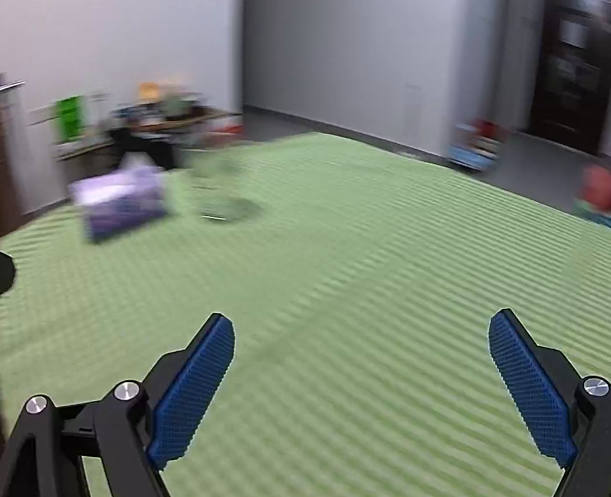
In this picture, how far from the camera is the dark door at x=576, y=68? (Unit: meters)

Looks like 3.114 meters.

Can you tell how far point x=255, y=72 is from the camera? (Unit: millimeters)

Point x=255, y=72 sits about 4088 millimeters away.

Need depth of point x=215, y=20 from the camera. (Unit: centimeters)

Roughly 238.1 centimeters.

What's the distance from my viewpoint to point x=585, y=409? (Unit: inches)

About 2.3 inches.

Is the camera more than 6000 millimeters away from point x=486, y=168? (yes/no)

no

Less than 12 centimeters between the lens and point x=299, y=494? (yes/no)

no

